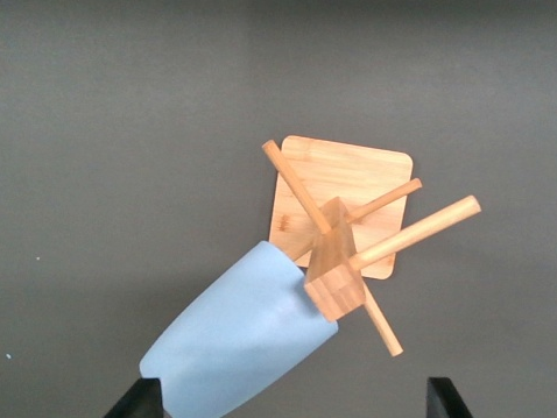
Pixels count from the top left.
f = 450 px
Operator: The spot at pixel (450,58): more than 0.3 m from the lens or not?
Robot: yes
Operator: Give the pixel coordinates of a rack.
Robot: (342,256)
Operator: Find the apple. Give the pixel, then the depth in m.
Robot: This image doesn't seem to have an apple in it.
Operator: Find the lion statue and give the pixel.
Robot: I can't spot any lion statue.
